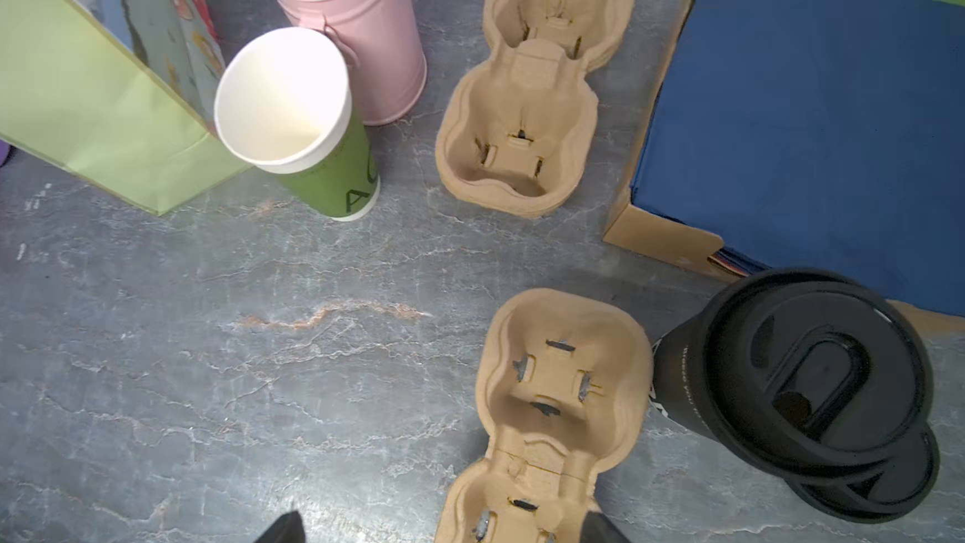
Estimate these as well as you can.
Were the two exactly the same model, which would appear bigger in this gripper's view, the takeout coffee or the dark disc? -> the takeout coffee
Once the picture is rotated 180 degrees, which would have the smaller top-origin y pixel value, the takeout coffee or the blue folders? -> the takeout coffee
